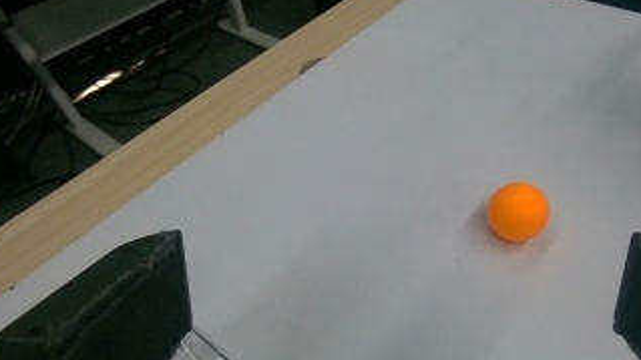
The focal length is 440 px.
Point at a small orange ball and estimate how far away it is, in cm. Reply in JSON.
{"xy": [519, 206], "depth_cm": 27.8}
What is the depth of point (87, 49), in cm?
166.5
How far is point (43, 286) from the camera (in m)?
0.302
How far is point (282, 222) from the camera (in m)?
0.326
